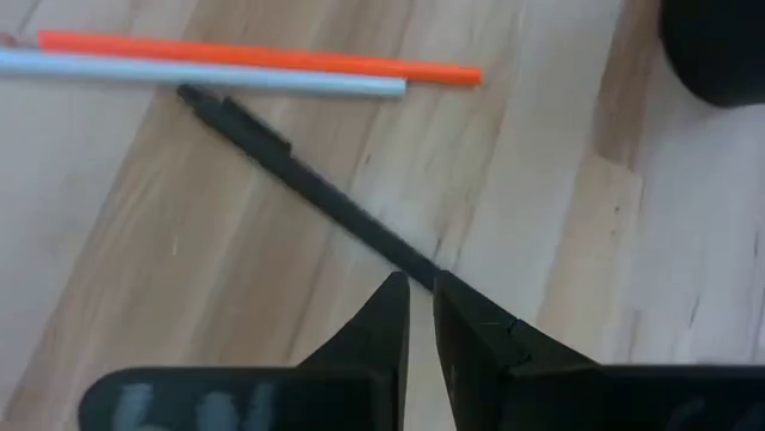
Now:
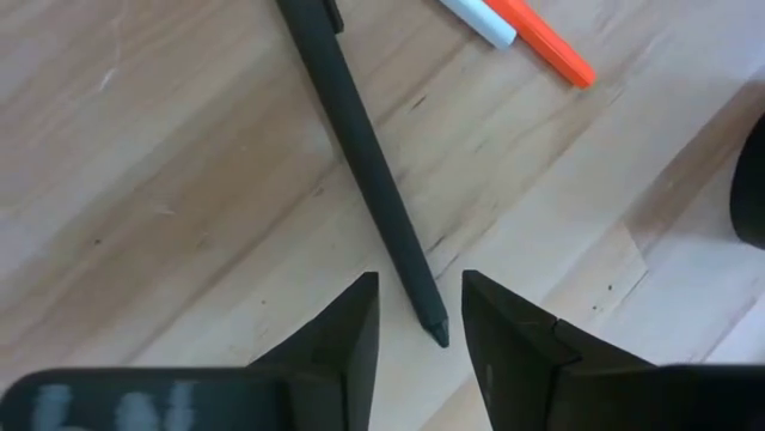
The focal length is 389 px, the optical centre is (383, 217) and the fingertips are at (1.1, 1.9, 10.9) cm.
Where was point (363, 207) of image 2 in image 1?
[367, 247]
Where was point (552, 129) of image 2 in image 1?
[480, 120]
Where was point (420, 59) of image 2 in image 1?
[352, 133]
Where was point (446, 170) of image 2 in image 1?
[414, 191]
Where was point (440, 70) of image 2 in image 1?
[370, 131]
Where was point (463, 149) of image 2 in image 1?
[418, 170]
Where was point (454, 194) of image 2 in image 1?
[431, 204]
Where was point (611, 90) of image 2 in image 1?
[508, 70]
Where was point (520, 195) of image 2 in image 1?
[484, 177]
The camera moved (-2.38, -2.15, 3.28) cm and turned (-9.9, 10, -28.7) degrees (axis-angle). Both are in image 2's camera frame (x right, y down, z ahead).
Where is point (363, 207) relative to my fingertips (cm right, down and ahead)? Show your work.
Same point in image 1: (367, 247)
Lens distortion: small
Without the rotation = (367, 247) rotated by (9.9, -10, 28.7) degrees = (304, 153)
Parallax in x = 304 - 363 = -59 px
Pixels from centre = 304 - 383 = -79 px
Depth = (focal length · move right - pixels from centre · move ahead) / parallax = (389 · (-2.38) - (-79) · 3.28) / (-59) = (-925.82 - (-259.12)) / (-59) = -666.7 / (-59) = 11.3 cm
Right of the camera = (x - centre x) · depth / focal length = (363 - 383) · 11.3 / 389 = -0.6 cm
Down from the camera = (y - centre y) · depth / focal length = (207 - 217) · 11.3 / 389 = -0.3 cm
From the fingertips = (right, down, depth) - fingertips = (-0.6, -0.3, 11.3) - (1.1, 1.9, 10.9) = (-1.7, -2.2, 0.4) cm
Between the fingers? no
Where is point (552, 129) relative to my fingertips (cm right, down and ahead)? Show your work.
Same point in image 1: (480, 120)
Lens distortion: small
Without the rotation = (480, 120) rotated by (9.9, -10, 28.7) degrees = (467, 97)
Parallax in x = 467 - 552 = -85 px
Pixels from centre = 467 - 383 = 84 px
Depth = (focal length · move right - pixels from centre · move ahead) / parallax = (389 · (-2.38) - 84 · 3.28) / (-85) = (-925.82 - 275.52) / (-85) = -1201.34 / (-85) = 14.1 cm
Right of the camera = (x - centre x) · depth / focal length = (552 - 383) · 14.1 / 389 = 6.1 cm
Down from the camera = (y - centre y) · depth / focal length = (129 - 217) · 14.1 / 389 = -3.2 cm
From the fingertips = (right, down, depth) - fingertips = (6.1, -3.2, 14.1) - (1.1, 1.9, 10.9) = (5.0, -5.1, 3.2) cm
Between the fingers? no
